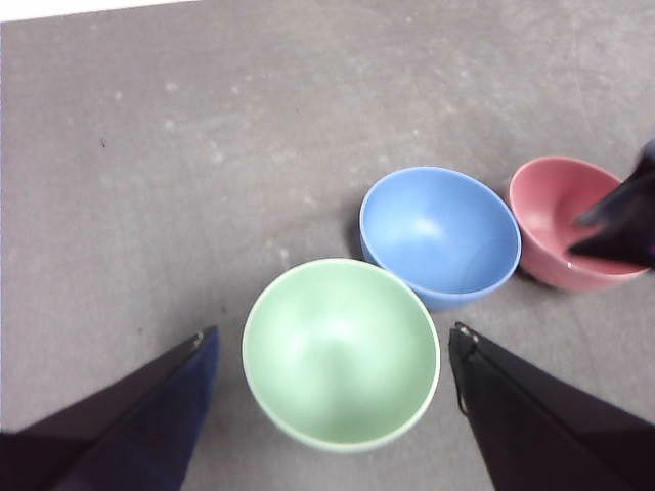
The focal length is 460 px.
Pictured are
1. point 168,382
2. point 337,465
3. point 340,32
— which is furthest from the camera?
point 340,32

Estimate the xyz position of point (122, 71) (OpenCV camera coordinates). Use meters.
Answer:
(-0.285, -0.235, 0.626)

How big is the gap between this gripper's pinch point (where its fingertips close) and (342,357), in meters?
0.287

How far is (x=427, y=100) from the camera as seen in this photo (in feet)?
2.122

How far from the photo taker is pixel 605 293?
1.607 ft

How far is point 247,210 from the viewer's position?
510 millimetres

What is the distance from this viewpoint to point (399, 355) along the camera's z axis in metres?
0.385

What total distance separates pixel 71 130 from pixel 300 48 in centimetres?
33.4

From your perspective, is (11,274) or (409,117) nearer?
(11,274)

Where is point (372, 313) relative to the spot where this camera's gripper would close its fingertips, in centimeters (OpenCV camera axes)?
(3.2, 3.2, 27.3)

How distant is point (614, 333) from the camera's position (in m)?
0.463

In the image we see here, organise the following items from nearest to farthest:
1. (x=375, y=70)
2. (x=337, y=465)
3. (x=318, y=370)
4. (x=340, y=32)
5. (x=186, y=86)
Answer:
(x=337, y=465)
(x=318, y=370)
(x=186, y=86)
(x=375, y=70)
(x=340, y=32)

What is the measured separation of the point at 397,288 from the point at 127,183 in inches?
12.91

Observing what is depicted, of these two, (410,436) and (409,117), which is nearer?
(410,436)

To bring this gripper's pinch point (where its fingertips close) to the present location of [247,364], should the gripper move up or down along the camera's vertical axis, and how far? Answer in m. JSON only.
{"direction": "down", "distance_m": 0.059}

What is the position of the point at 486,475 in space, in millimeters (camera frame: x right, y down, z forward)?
(122, 186, 378)

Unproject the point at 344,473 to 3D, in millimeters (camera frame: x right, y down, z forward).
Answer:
(7, 180, 370)

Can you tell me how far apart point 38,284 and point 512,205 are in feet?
1.485

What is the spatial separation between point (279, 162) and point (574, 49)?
0.539 meters

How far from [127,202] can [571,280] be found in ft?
1.491

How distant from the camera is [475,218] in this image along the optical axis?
18.50 inches

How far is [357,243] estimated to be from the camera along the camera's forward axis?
49.6 centimetres

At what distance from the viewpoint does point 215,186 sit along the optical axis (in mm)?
524

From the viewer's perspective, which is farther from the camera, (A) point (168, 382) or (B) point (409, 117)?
(B) point (409, 117)

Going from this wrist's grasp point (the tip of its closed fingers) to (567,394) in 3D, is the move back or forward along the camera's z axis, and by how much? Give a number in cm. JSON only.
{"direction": "back", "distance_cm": 4.3}

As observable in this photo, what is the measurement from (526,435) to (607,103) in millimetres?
729

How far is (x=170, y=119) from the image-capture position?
581mm
